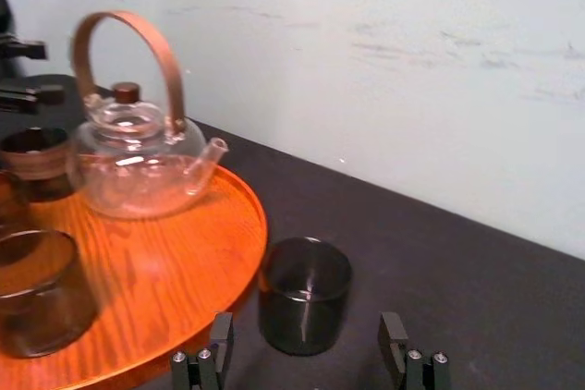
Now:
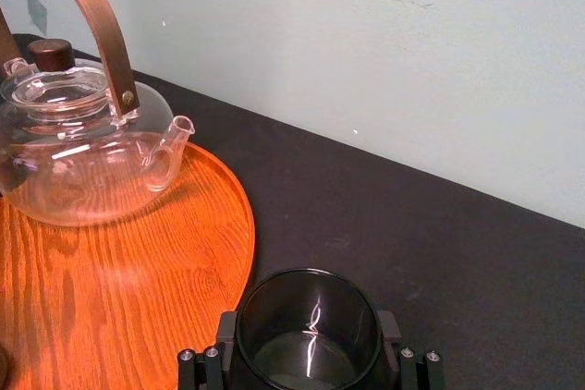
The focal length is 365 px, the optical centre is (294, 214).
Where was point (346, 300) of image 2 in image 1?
[333, 257]
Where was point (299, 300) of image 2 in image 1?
[301, 260]
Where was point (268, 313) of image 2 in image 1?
[280, 267]
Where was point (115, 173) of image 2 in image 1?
[163, 178]
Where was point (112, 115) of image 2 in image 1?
[166, 136]
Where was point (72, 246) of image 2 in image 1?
[126, 232]
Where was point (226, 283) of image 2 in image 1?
[245, 258]
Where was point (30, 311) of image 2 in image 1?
[102, 272]
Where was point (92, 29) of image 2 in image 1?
[165, 77]
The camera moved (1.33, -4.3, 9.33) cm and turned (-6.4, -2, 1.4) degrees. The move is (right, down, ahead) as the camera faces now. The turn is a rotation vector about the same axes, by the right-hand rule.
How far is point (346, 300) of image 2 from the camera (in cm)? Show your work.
In image 1: (333, 257)
Lens distortion: small
Without the rotation = (333, 257) rotated by (6.4, 2, -1.4) degrees = (346, 215)
Parallax in y = 215 - 300 = -85 px
Pixels from centre = 215 - 214 = 1 px
Depth = (focal length · move down - pixels from centre · move ahead) / parallax = (365 · (-4.3) - 1 · 9.33) / (-85) = (-1569.5 - 9.33) / (-85) = -1578.83 / (-85) = 18.6 cm
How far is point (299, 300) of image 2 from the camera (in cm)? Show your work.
In image 1: (301, 260)
Lens distortion: small
Without the rotation = (301, 260) rotated by (6.4, 2, -1.4) degrees = (314, 219)
Parallax in y = 219 - 300 = -81 px
Pixels from centre = 219 - 214 = 5 px
Depth = (focal length · move down - pixels from centre · move ahead) / parallax = (365 · (-4.3) - 5 · 9.33) / (-81) = (-1569.5 - 46.65) / (-81) = -1616.15 / (-81) = 20.0 cm
